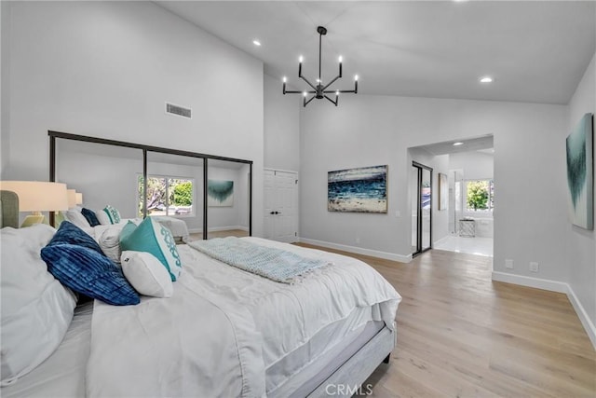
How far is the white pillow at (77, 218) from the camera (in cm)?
227.7
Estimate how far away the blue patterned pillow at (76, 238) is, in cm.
127.9
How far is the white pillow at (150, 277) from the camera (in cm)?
115.9
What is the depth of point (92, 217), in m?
2.69
